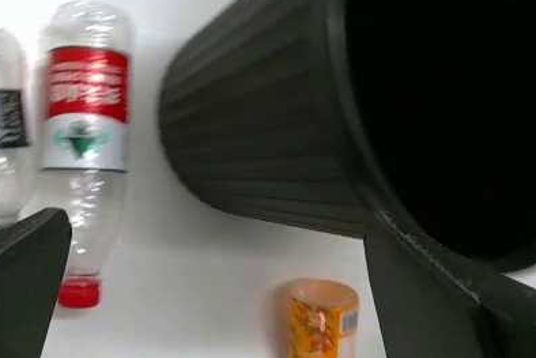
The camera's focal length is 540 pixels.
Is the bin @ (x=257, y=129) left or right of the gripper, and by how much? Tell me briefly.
Around 1.9 centimeters to the right.
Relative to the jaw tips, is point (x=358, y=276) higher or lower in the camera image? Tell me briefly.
Point (x=358, y=276) is lower in the camera image.
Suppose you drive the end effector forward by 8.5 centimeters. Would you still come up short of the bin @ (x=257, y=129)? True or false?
True
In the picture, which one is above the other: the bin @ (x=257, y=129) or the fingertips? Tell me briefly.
In the picture, the bin @ (x=257, y=129) is above the fingertips.
